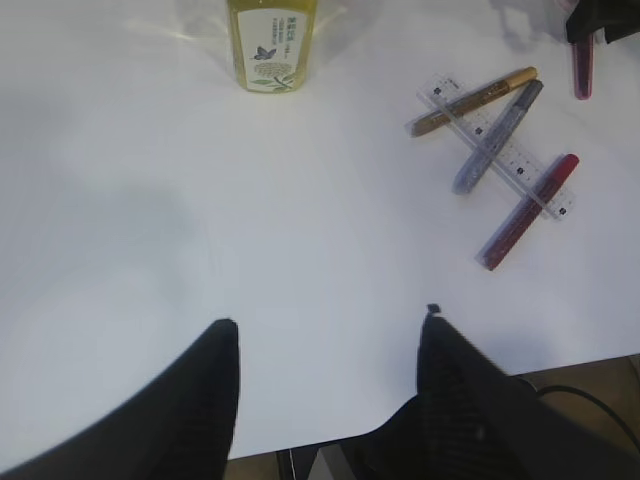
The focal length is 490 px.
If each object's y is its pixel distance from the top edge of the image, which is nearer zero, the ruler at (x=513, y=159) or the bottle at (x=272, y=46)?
the bottle
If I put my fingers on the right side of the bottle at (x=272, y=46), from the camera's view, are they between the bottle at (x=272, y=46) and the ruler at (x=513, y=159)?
yes
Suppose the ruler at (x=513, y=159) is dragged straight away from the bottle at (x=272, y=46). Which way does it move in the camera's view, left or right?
right
